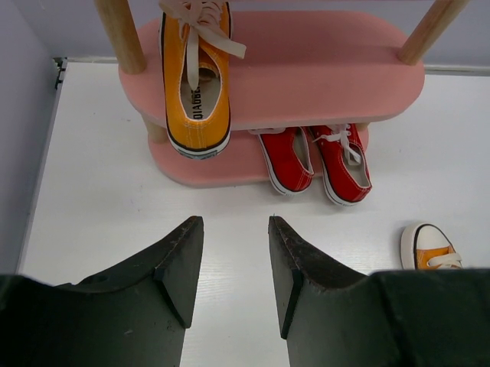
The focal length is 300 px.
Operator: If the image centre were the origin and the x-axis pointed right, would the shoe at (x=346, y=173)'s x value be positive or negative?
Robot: positive
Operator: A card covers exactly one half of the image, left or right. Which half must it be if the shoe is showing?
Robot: left
